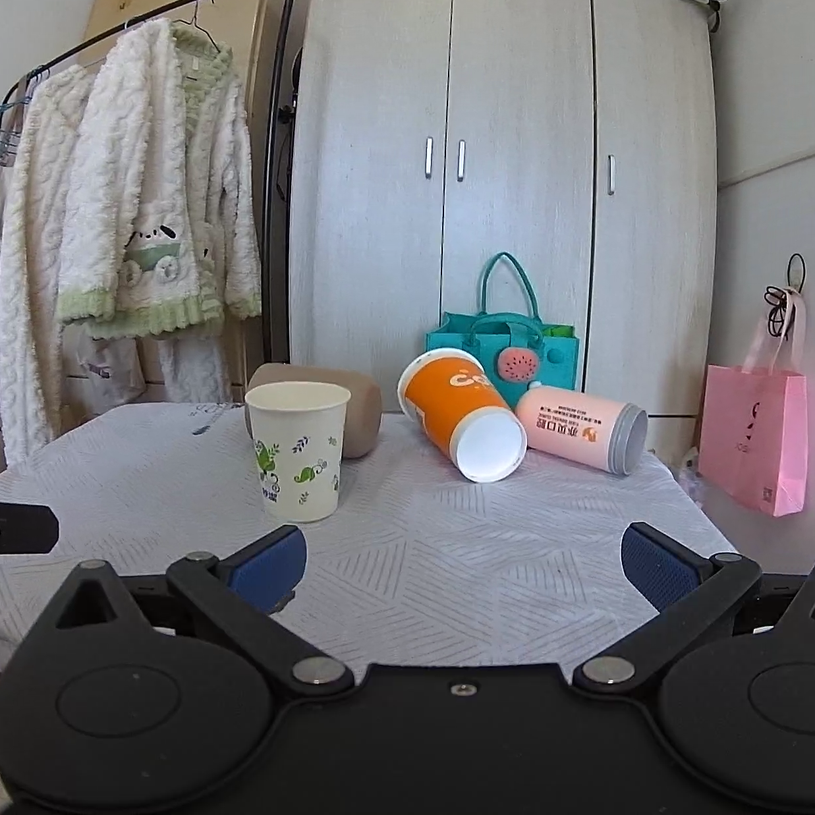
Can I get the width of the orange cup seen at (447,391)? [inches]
Approx. 2.6 in
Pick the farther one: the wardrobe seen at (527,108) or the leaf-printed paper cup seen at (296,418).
The wardrobe
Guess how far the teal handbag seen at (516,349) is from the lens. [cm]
Approx. 91.6 cm
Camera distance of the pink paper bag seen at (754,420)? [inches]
Approx. 34.4 in
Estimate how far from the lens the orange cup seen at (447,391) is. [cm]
Approx. 40.9 cm
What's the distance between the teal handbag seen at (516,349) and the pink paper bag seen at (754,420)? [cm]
Approx. 51.3 cm
